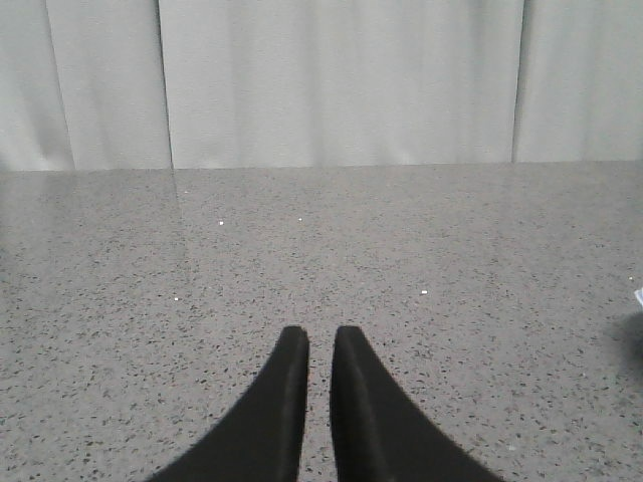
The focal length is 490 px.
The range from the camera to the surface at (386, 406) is 3 in.
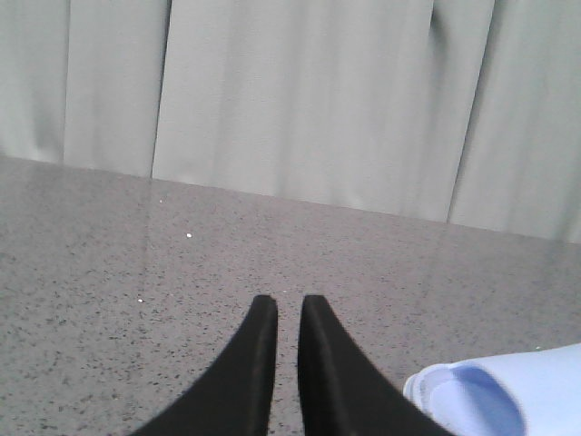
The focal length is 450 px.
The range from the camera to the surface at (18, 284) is 13 in.
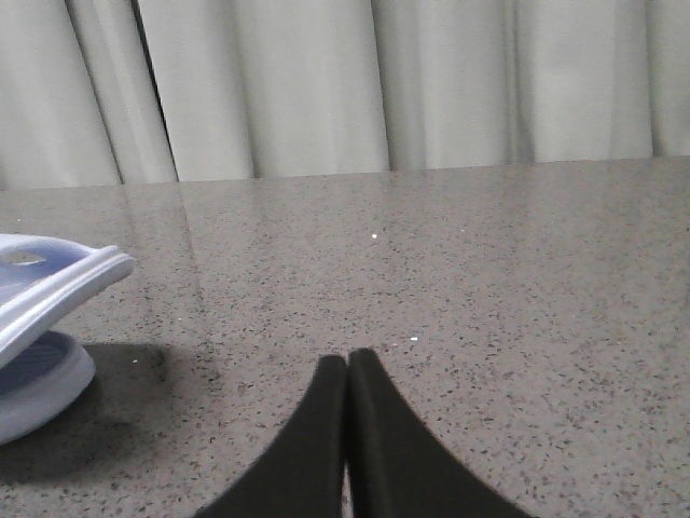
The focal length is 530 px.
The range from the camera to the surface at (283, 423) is 9 in.
